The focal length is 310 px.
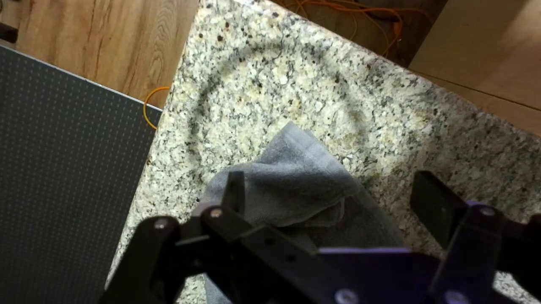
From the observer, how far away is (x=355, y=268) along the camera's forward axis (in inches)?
3.51

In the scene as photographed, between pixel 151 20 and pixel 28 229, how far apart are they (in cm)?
116.2

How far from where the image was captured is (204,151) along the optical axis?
423 mm

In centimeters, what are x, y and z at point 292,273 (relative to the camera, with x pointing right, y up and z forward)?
(0.5, -3.1, 7.8)

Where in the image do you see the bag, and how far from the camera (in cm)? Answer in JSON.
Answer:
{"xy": [296, 182], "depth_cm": 37.3}

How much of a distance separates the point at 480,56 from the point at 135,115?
3.979 ft

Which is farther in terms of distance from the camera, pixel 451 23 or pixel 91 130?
pixel 91 130

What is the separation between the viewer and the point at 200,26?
36.8 cm

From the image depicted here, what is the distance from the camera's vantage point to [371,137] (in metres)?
0.42

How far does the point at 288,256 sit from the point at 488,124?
1.420 ft

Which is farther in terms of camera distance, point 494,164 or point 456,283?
point 494,164

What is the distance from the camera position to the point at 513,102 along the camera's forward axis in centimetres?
66.2

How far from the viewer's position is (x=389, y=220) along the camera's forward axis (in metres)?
0.45

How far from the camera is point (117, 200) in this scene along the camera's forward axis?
1.44 metres

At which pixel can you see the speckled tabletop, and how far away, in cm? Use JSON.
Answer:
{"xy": [253, 93], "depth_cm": 40.1}

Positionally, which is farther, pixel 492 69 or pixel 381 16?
pixel 381 16

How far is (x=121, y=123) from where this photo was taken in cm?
129.9

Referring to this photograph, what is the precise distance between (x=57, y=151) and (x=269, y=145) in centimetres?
131.5

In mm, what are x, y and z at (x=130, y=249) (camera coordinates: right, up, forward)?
(-43, -29, 94)
